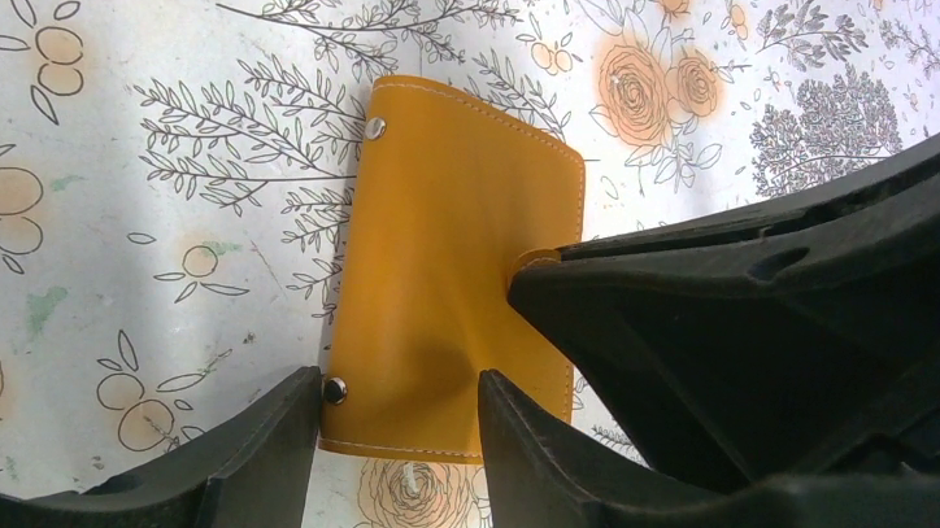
Q: What about the card holder seen at (445, 240), within 0.8in of the jaw tips? Answer yes or no.
A: No
